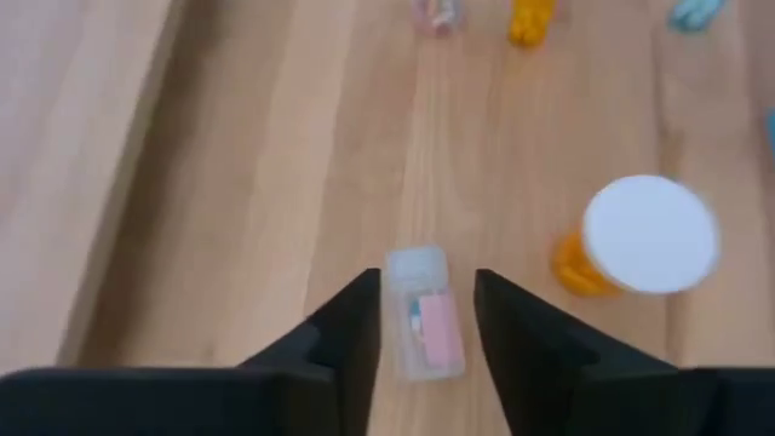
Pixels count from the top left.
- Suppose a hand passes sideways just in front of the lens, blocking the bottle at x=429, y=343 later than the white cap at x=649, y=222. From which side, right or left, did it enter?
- right
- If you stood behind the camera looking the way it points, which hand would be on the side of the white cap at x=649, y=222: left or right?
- right
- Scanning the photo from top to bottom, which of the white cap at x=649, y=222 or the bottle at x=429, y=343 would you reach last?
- the bottle
